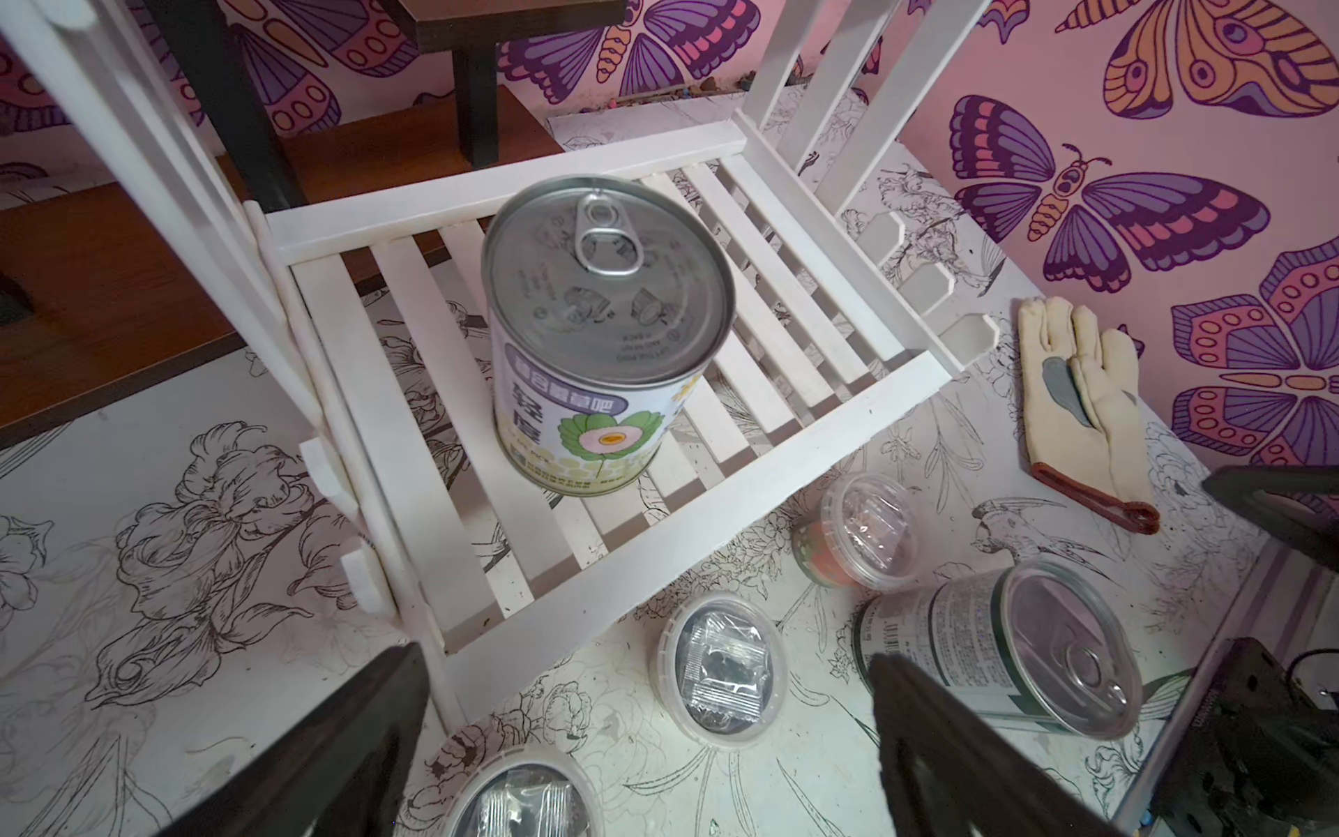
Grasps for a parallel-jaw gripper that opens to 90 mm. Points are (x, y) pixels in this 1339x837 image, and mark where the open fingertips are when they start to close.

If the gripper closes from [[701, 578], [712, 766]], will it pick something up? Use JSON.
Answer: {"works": true}

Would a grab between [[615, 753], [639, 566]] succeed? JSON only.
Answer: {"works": false, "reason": "slips"}

